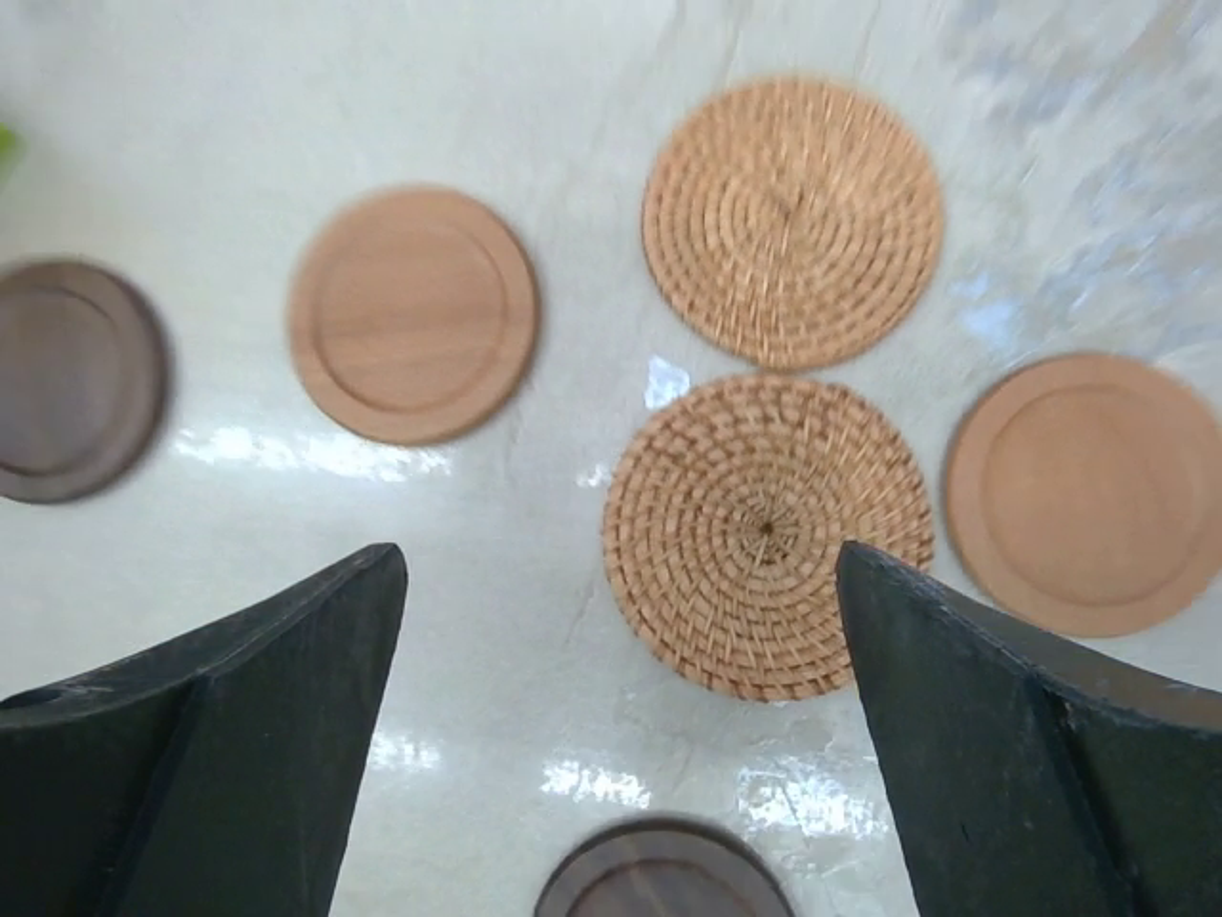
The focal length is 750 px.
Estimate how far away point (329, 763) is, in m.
0.111
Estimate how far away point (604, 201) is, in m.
0.262
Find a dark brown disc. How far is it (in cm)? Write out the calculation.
Pixel: (83, 348)
Edge pixels: (84, 264), (84, 495)
Apparent span = 495 − 264 = 231 px
Actual span ≈ 8.5 cm
Distance = focal length × actual span ÷ apparent span = 750 × 8.5 ÷ 231 = 27.6 cm
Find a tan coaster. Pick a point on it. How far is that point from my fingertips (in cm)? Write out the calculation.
Where the fingertips would meet: at (619, 560), depth ≈ 14.9 cm
Tan coaster: at (745, 486), depth ≈ 24.9 cm
Forward = object depth − fingertip depth = 24.9 − 14.9 = 10.0 cm
Right of the fingertips ≈ 4.1 cm
Down from the fingertips ≈ -1.3 cm
Total distance = √(forward² + right² + down²) = √(10.0² + 4.1² + (-1.3)²) = 10.9 cm
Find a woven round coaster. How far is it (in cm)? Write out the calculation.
Pixel: (791, 230)
Edge pixels: (690, 323), (896, 117)
Apparent span = √((896 − 690)² + (323 − 117)²) = 291 px
Actual span ≈ 9.8 cm
Distance = focal length × actual span ÷ apparent span = 750 × 9.8 ÷ 291 = 25.3 cm
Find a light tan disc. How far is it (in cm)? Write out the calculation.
Pixel: (413, 314)
Edge pixels: (414, 188), (414, 444)
Apparent span = 444 − 188 = 256 px
Actual span ≈ 9.0 cm
Distance = focal length × actual span ÷ apparent span = 750 × 9.0 ÷ 256 = 26.4 cm
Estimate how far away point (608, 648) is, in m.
0.255
